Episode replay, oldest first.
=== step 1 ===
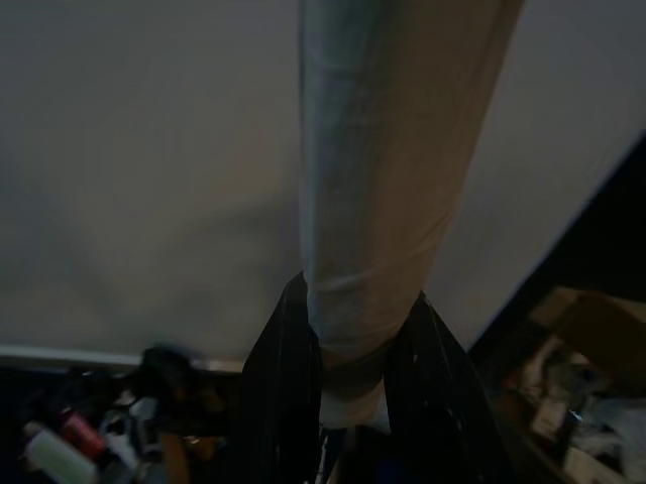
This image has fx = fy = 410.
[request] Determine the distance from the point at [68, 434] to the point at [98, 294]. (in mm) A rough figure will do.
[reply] The estimated distance from the point at [98, 294] to the point at [68, 434] is 290 mm.
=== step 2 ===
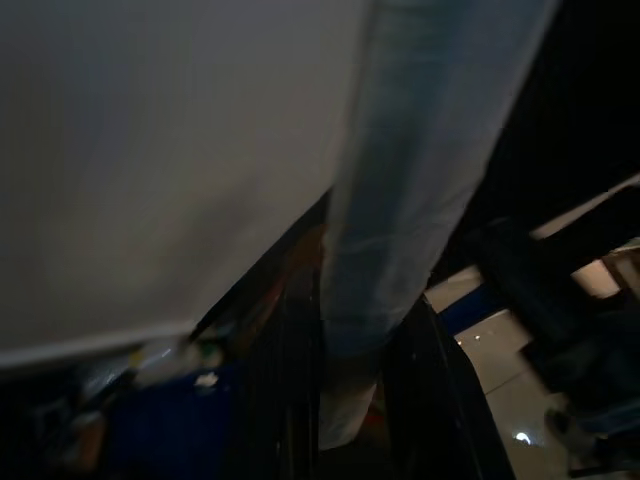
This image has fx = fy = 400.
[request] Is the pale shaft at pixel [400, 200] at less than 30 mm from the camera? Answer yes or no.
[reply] no
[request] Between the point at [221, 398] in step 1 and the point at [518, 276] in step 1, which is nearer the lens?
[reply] Between the point at [518, 276] in step 1 and the point at [221, 398] in step 1, the one more in the foreground is the point at [518, 276] in step 1.
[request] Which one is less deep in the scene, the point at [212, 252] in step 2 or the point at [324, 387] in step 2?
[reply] Looking at the point at [212, 252] in step 2 and the point at [324, 387] in step 2, the camera sits closer to the point at [324, 387] in step 2.
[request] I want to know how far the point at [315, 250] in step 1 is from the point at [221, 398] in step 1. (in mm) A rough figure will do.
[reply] The actual distance between the point at [315, 250] in step 1 and the point at [221, 398] in step 1 is close to 569 mm.
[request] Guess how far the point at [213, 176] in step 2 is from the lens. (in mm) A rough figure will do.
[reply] From where the picture was taken, the point at [213, 176] in step 2 is about 333 mm away.
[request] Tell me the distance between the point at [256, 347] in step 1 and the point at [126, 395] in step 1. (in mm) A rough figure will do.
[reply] A string stretched from the point at [256, 347] in step 1 to the point at [126, 395] in step 1 would measure 645 mm.
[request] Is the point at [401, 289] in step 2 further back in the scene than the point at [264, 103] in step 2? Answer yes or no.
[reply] no
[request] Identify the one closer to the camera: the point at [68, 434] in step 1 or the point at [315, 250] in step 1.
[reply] Looking at the point at [68, 434] in step 1 and the point at [315, 250] in step 1, what sits nearer the lens is the point at [315, 250] in step 1.
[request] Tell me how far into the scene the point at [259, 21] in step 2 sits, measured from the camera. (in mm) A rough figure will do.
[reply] The camera is separated from the point at [259, 21] in step 2 by 228 mm.
